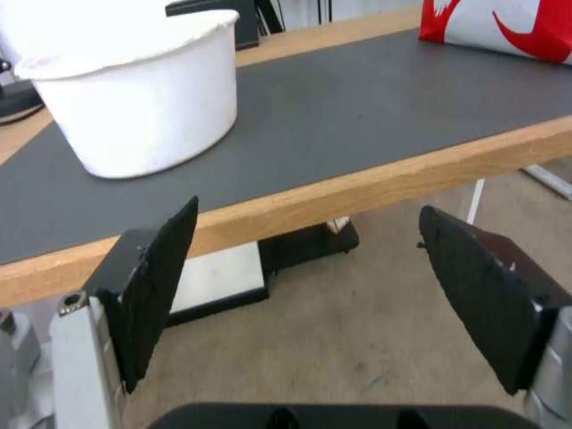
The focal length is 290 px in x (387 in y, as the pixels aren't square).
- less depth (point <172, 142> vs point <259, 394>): point <172, 142>
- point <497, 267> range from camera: 8.4 centimeters
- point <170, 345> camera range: 111.9 centimeters
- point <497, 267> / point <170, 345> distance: 120.9 centimeters
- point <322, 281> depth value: 121.0 centimeters
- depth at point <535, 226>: 126.3 centimeters
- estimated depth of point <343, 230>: 134.1 centimeters
